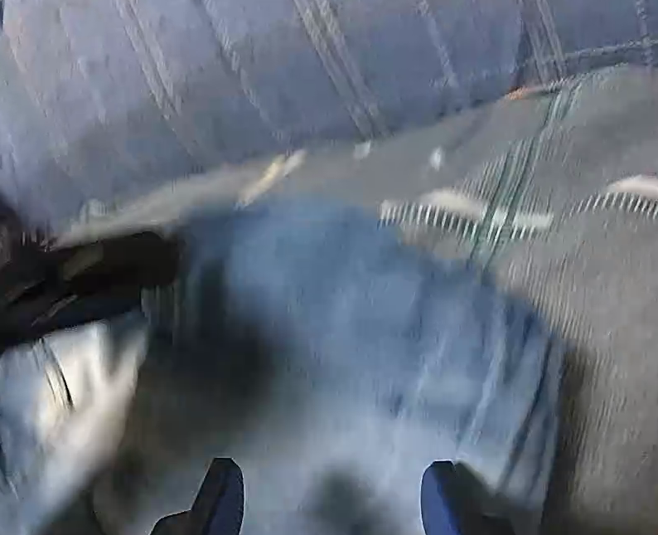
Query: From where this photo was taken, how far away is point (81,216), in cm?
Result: The camera is 55.1 cm from point (81,216).
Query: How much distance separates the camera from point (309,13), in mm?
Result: Maybe 364 mm.
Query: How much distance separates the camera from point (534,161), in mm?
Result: Roughly 283 mm.
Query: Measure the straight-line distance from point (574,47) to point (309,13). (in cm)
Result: I get 19.7 cm.
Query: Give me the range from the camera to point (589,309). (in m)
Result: I'd estimate 0.187 m.
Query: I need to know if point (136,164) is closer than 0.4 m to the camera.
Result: No.
